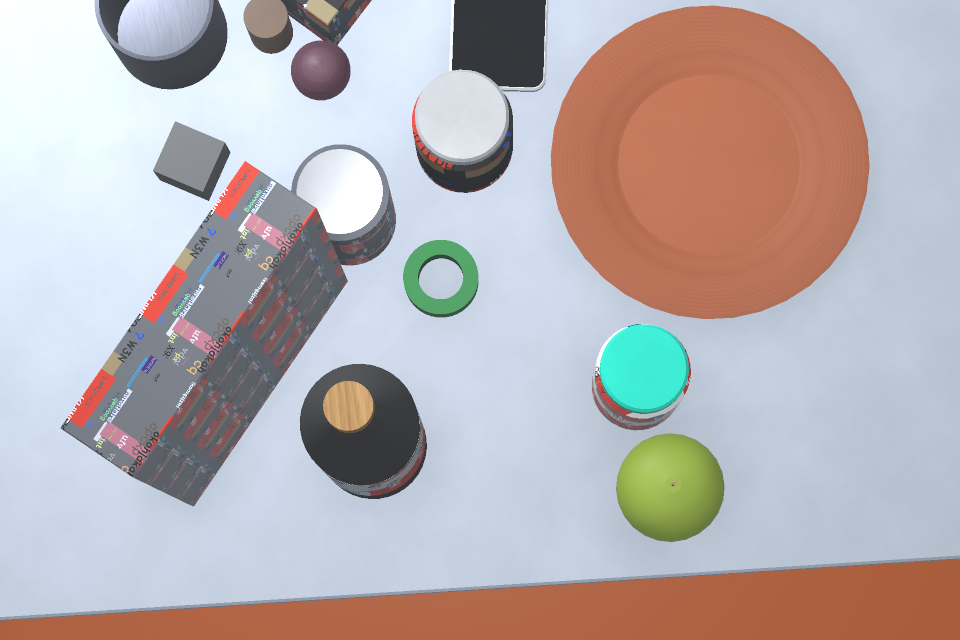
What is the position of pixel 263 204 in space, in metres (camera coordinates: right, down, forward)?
(-0.130, -0.069, 1.608)

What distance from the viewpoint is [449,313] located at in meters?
1.896

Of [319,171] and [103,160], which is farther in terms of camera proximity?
[103,160]

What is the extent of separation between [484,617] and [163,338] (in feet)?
3.417

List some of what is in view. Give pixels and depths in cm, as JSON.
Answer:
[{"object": "cylinder", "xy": [268, 25], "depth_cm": 189.1}, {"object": "box", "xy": [212, 339], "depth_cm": 159.8}]

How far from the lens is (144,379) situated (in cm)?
159.5

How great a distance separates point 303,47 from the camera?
190.6 centimetres

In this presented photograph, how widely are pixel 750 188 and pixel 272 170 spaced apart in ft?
1.126

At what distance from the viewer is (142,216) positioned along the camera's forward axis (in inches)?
75.79

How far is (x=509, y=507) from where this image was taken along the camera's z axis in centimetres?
189.6

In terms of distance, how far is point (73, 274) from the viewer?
1920 mm

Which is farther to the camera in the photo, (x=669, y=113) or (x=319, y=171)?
(x=669, y=113)

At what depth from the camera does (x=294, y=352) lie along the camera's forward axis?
1.889m

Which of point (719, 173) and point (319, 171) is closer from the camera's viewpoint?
point (319, 171)

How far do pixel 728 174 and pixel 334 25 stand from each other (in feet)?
0.986

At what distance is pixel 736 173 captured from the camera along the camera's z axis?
6.300ft

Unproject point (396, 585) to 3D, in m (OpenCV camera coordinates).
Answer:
(-0.059, 0.187, 1.890)

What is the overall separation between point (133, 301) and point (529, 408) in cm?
29.3
